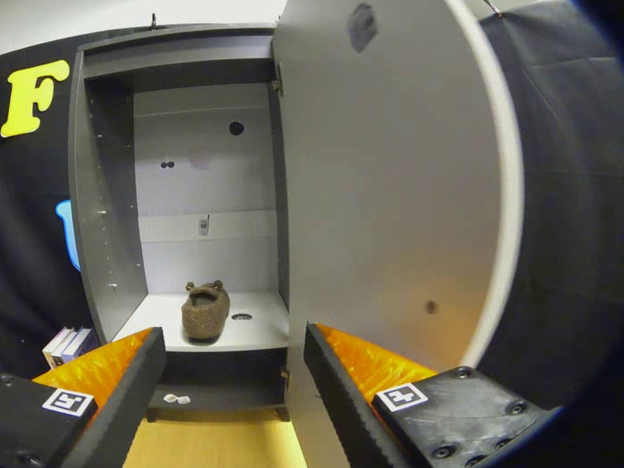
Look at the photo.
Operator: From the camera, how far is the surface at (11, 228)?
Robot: 538 millimeters
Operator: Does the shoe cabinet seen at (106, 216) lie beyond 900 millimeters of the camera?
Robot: nope
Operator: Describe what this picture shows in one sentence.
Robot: A gripper with two orange-padded fingers faces a tall grey cabinet with its door open and a brown slipper-like item inside, in front of a dark curtain with colourful letters.
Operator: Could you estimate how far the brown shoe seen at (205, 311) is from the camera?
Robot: 462 millimeters
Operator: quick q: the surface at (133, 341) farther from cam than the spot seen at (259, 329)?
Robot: nope
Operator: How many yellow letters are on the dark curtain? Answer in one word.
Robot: One
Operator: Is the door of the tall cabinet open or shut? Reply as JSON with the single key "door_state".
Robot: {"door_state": "open"}
